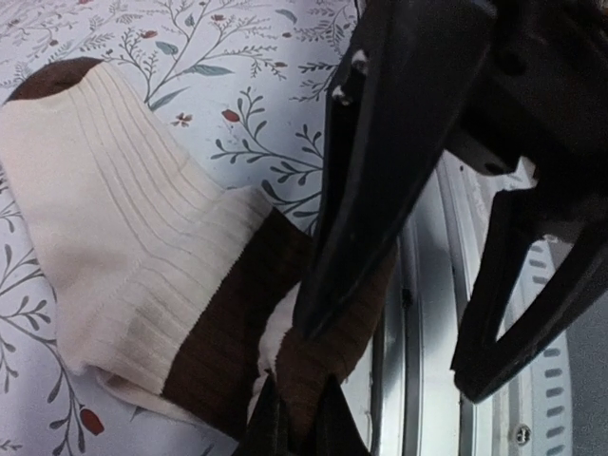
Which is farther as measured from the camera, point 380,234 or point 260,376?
point 260,376

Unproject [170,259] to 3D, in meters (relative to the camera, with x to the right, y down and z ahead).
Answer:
(-0.048, 0.013, 0.113)

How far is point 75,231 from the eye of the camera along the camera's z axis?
0.360 ft

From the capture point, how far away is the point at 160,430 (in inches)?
3.46

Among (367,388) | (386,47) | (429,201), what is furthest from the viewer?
(429,201)

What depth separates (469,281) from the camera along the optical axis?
144 mm

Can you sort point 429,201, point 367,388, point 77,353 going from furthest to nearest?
point 429,201
point 367,388
point 77,353

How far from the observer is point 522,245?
89mm

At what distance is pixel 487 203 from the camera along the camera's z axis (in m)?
0.172

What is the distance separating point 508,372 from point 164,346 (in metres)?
0.104

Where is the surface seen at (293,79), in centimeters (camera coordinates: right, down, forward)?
(-0.5, -8.9, 18.6)

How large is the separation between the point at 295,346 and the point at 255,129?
113 millimetres

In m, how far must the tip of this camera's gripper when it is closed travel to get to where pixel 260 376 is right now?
0.015

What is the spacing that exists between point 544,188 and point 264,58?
0.583 ft

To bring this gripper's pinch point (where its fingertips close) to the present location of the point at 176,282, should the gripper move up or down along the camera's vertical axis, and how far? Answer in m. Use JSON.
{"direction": "up", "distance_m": 0.031}

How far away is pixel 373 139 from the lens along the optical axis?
0.176 feet

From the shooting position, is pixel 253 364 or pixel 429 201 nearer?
pixel 253 364

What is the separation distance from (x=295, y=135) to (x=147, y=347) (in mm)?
121

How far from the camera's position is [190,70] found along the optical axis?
0.173m

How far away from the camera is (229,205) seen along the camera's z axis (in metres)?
0.132

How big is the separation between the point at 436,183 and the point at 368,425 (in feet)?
0.424

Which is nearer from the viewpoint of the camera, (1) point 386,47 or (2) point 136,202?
(1) point 386,47

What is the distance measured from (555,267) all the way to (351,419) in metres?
0.180

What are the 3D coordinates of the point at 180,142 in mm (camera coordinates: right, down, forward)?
(-58, -39, 145)

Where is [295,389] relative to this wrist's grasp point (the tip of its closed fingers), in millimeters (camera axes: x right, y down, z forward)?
(-2, -9, -18)

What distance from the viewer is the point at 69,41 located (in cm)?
17.1

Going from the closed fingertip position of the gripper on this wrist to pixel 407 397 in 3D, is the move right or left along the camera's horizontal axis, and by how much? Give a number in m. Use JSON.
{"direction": "right", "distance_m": 0.042}
